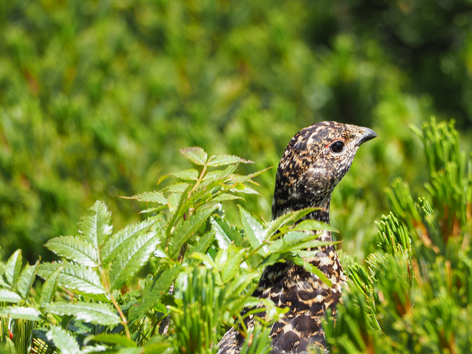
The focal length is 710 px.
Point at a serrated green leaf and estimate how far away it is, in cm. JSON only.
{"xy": [85, 312], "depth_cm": 42.5}
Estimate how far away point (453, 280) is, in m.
0.392
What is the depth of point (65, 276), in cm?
44.6
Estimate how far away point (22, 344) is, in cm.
50.9
